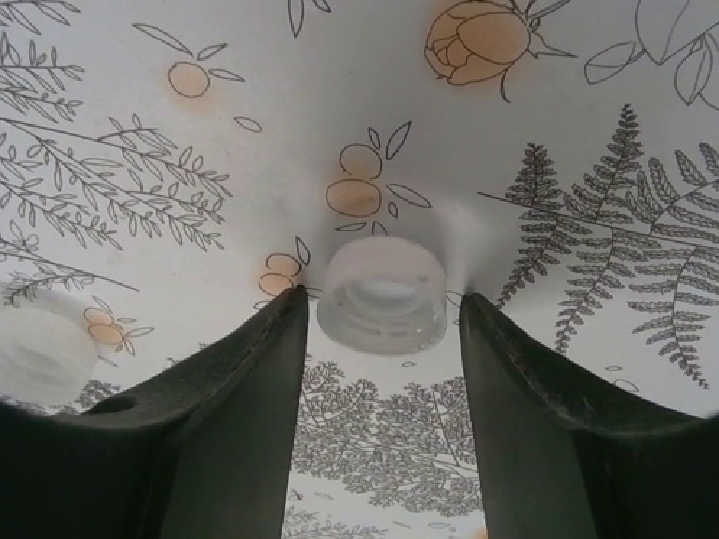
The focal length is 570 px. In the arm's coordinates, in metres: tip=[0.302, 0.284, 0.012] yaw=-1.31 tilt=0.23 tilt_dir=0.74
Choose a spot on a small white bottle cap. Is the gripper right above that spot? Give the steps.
Small white bottle cap: pixel (384, 299)
Spot straight below the gripper: (382, 301)
Gap right in the image ≈ 0.001 m
Gap up in the image ≈ 0.004 m
Image right, in the arm's axes = (cos(yaw), sin(yaw)) = (cos(-1.31), sin(-1.31)) = (0.258, -0.966)
Image up, in the arm's axes = (-sin(yaw), cos(yaw)) = (0.966, 0.258)
Move = gap right × image right + gap up × image up = 0.001 × (0.258, -0.966) + 0.004 × (0.966, 0.258) = (0.004, 0.000) m
Goal = tip + move = (0.302, 0.284) + (0.004, 0.000) = (0.306, 0.284) m
Length of the move = √(0.004² + 0.000²) = 0.004 m
Lined up (within 0.02 m)? 0.004 < 0.02, so yes
